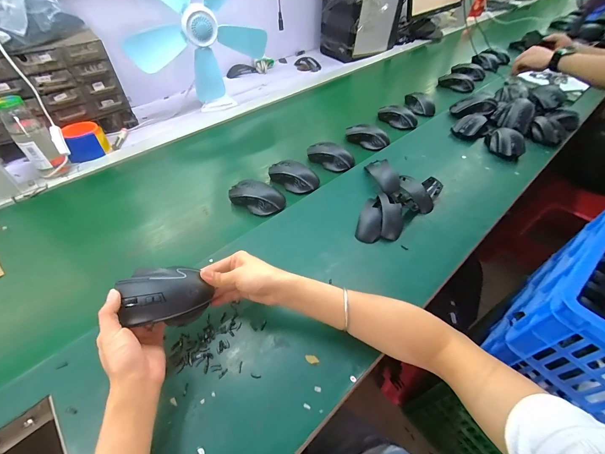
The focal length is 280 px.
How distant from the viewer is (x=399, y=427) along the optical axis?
94.2 centimetres

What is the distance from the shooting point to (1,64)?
0.55 meters

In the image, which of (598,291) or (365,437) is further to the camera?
(598,291)

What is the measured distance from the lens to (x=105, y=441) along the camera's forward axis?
0.27 m

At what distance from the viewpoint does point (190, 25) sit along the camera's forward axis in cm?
67.2

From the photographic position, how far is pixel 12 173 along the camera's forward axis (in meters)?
0.63

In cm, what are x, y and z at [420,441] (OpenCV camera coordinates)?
(37.5, 68.2, 91.1)

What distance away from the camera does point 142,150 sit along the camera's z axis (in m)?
0.71

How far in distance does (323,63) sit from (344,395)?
117.0cm

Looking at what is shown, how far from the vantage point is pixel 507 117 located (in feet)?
2.62

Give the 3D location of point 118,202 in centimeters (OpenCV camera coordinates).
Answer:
(-53.4, -7.2, 80.6)

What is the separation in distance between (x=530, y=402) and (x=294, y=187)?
0.49 meters

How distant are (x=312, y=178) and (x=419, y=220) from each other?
23.7cm

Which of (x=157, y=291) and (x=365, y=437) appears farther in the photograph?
(x=365, y=437)

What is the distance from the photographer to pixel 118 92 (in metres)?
0.70

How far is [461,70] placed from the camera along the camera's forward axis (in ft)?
3.74

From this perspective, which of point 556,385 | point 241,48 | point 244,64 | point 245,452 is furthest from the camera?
point 244,64

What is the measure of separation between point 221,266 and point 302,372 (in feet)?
0.58

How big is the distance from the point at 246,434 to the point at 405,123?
811 mm

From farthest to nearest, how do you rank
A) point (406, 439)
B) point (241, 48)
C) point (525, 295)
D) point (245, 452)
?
point (406, 439) > point (241, 48) > point (525, 295) > point (245, 452)

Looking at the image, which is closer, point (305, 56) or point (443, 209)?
point (443, 209)

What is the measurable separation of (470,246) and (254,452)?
47.7 cm

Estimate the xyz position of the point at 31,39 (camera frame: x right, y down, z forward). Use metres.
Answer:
(-0.543, -0.377, 0.550)
